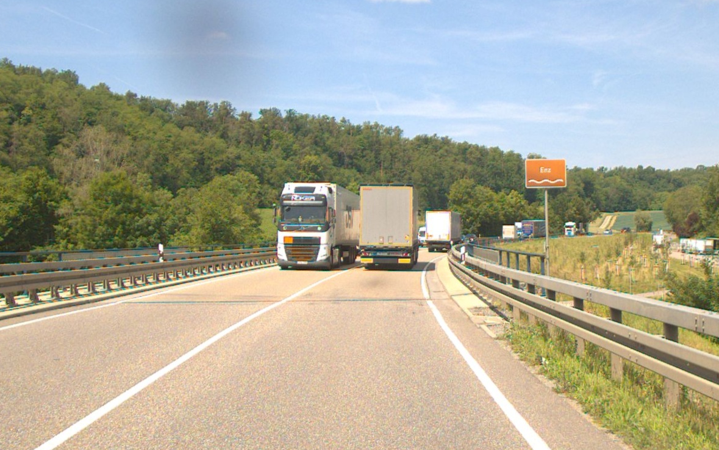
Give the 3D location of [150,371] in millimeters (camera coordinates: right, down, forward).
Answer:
(-2353, 1580, 11175)

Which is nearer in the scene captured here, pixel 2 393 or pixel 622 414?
pixel 622 414

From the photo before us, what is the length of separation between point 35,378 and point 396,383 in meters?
3.86

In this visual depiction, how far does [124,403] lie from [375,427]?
254 centimetres

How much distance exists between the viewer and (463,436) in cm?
766

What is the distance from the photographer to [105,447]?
710 centimetres

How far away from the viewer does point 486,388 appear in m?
10.1

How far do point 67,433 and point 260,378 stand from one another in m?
3.23

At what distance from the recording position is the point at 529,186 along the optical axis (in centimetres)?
2212

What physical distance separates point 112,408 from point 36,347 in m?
5.20

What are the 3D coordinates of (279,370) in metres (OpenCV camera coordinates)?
(-0.92, 1.60, 11.33)

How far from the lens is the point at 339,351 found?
519 inches

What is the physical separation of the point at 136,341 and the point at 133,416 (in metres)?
6.20

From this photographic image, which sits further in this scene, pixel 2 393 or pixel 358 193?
pixel 358 193

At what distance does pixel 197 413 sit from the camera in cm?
852

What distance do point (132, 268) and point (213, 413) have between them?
2043 cm

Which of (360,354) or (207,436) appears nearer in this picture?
(207,436)

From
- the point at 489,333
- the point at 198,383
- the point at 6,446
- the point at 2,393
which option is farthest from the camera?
the point at 489,333

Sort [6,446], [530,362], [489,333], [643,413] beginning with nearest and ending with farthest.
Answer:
[6,446]
[643,413]
[530,362]
[489,333]

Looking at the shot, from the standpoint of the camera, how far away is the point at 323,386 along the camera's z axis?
10.2 metres

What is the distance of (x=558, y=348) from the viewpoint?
12.4m

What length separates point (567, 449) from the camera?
7196 millimetres

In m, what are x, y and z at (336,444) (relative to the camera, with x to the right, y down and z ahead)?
(-0.18, 1.56, 7.38)
